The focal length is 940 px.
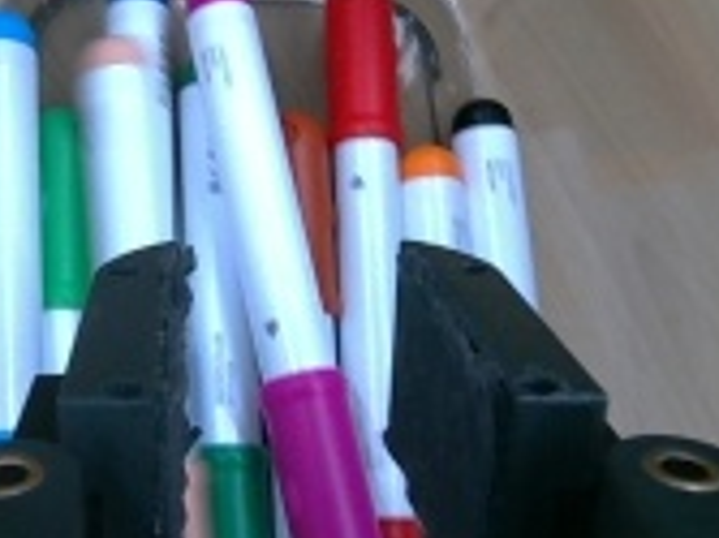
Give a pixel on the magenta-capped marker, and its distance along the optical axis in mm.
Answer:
(294, 385), 179 mm

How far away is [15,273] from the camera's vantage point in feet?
0.554

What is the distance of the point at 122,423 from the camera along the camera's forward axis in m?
0.072

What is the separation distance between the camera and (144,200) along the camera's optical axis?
18.9cm

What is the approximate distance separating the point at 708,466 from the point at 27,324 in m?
0.128

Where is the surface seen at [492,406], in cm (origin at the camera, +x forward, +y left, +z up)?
(7.7, -1.0, -1.1)

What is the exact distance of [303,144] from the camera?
0.206 m

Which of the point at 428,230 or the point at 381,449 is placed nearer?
the point at 381,449

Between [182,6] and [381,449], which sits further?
[182,6]

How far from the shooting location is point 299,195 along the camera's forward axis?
0.203 metres

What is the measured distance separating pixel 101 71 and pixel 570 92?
0.398 feet

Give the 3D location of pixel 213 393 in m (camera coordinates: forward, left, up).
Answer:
(0.184, 0.029, -0.025)

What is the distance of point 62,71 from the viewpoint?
0.704 ft

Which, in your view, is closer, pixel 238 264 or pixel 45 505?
pixel 45 505

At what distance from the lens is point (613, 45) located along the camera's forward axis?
258 mm

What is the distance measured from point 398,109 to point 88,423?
15.7 cm

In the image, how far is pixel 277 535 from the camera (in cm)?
18.2

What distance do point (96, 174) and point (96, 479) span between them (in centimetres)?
12.6
